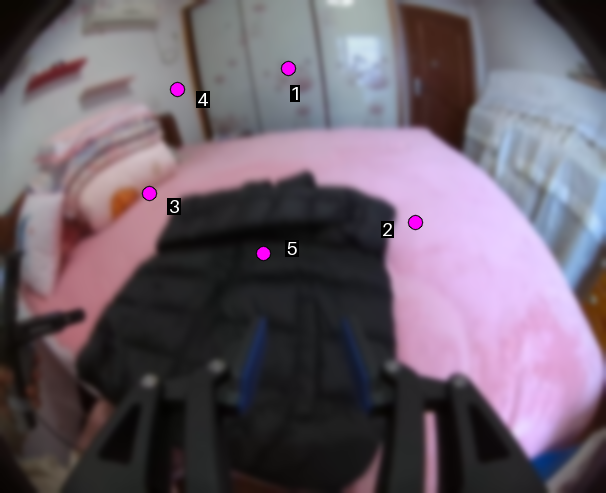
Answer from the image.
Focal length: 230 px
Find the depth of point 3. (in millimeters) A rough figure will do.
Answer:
891 mm.
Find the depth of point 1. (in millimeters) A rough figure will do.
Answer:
1596 mm.
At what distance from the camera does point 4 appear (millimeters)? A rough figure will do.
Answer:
1559 mm.
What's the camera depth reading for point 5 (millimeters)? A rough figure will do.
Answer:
357 mm.
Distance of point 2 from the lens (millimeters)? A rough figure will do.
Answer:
432 mm.
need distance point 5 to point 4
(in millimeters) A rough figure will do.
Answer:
2365 mm.
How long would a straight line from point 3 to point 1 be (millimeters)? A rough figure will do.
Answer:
1720 mm.
